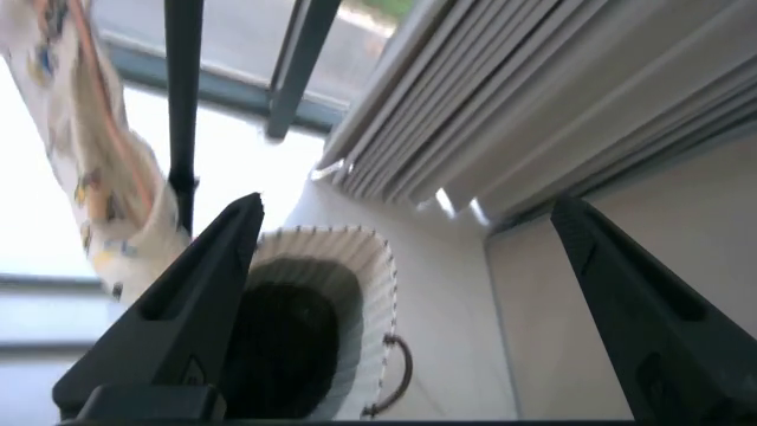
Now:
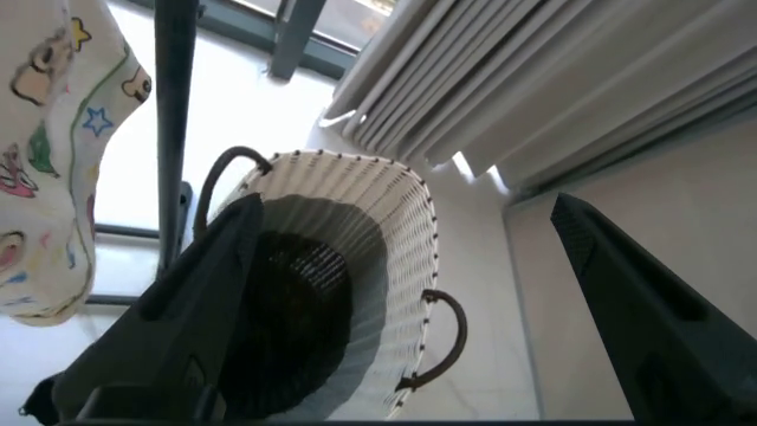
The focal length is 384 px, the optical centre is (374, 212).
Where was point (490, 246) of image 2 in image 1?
[472, 274]
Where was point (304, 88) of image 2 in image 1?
[297, 144]
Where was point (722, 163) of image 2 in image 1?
[673, 208]
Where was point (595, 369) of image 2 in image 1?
[563, 390]
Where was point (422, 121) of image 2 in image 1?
[405, 167]
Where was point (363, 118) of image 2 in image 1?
[351, 167]
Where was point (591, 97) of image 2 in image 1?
[558, 144]
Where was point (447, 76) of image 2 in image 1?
[423, 134]
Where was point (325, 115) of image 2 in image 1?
[317, 167]
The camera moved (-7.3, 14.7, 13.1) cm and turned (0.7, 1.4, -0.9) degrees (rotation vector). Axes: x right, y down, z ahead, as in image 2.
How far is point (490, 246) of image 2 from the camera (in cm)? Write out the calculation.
Match in image 1: (472, 274)
Lens distortion: small
Corrected for the turn = (472, 274) rotated by (-0.7, -1.4, 0.9) degrees = (461, 280)
Disparity in y = 280 - 246 = 34 px
Pixels from centre = 280 - 212 = 68 px
Depth = (focal length * move down - pixels from centre * move ahead) / disparity = (384 * 14.7 - 68 * 13.1) / 34 = (5644.8 - 890.8) / 34 = 4754 / 34 = 139.8 cm
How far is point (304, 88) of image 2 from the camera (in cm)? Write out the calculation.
Match in image 1: (297, 144)
Lens distortion: small
Corrected for the turn = (297, 144) rotated by (-0.7, -1.4, 0.9) degrees = (288, 147)
Disparity in y = 147 - 88 = 59 px
Pixels from centre = 147 - 212 = -65 px
Depth = (focal length * move down - pixels from centre * move ahead) / disparity = (384 * 14.7 - (-65) * 13.1) / 59 = (5644.8 - (-851.5)) / 59 = 6496.3 / 59 = 110.1 cm
